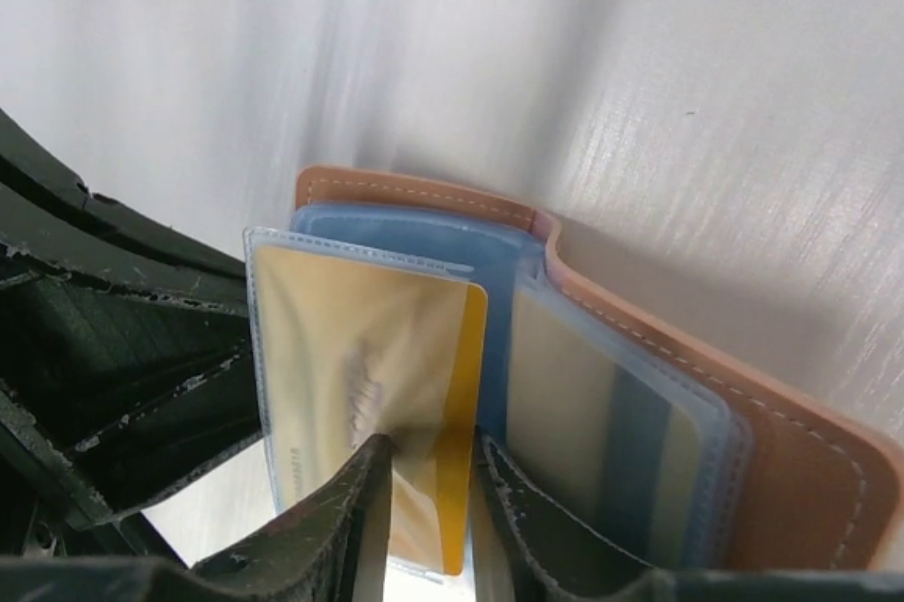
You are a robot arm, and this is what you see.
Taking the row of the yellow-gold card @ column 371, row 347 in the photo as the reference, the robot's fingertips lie below it.
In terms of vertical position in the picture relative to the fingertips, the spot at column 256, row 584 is further down.
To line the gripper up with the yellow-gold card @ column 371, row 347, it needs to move 1.3 cm to the left.
